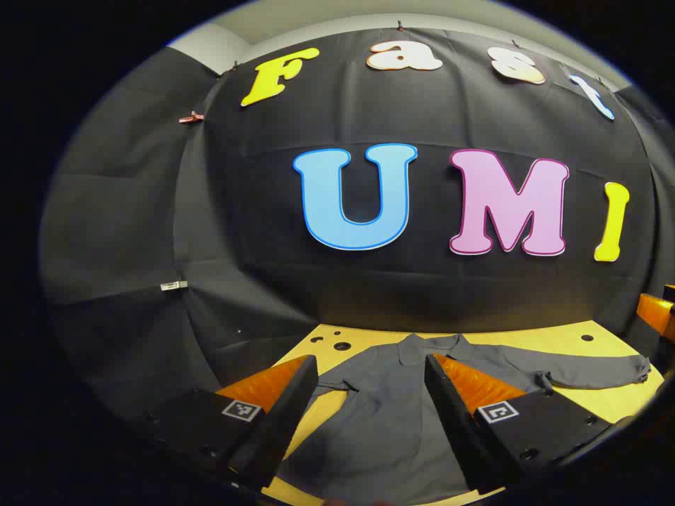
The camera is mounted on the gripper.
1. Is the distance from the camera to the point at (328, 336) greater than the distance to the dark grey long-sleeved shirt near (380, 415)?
Yes
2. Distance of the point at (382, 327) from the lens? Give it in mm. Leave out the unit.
700
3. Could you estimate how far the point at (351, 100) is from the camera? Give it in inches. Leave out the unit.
19.0
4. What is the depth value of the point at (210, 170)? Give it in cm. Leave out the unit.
71.3
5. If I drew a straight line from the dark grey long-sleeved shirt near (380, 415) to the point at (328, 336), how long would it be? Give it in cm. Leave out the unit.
41.4
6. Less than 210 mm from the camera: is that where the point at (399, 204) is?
No
